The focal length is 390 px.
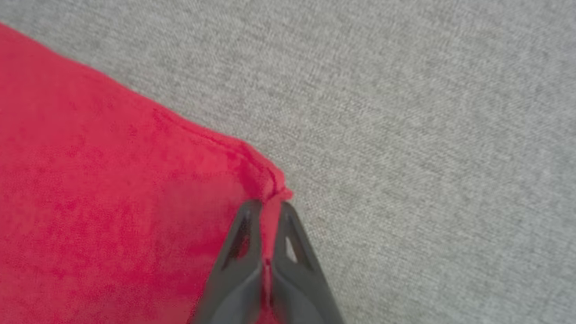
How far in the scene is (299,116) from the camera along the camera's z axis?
126 millimetres

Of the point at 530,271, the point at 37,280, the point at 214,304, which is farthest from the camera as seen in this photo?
the point at 530,271

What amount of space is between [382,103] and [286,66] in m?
0.03

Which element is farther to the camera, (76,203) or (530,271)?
(530,271)

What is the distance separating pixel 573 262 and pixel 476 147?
0.05 metres

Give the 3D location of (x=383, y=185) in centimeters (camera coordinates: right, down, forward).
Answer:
(3.0, 0.8, 12.7)

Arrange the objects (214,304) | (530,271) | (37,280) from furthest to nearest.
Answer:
(530,271)
(37,280)
(214,304)

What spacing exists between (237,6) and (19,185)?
0.09m

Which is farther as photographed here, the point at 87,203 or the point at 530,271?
the point at 530,271

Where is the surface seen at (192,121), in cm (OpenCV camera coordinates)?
(-3.0, -1.3, 12.0)

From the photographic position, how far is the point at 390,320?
0.402ft

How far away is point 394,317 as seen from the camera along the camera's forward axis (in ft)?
0.40

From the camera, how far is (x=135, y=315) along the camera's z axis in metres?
0.11

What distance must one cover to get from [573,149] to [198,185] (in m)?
0.13

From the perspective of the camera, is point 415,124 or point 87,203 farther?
point 415,124

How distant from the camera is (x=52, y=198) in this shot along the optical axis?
0.11 m

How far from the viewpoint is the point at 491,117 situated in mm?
136

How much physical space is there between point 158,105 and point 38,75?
0.04m

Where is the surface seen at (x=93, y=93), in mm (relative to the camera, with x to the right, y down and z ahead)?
(-60, -21, 114)

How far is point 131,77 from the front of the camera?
120 mm

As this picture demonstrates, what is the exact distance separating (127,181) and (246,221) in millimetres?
43

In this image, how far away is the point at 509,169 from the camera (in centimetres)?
13.4

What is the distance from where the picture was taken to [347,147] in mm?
127
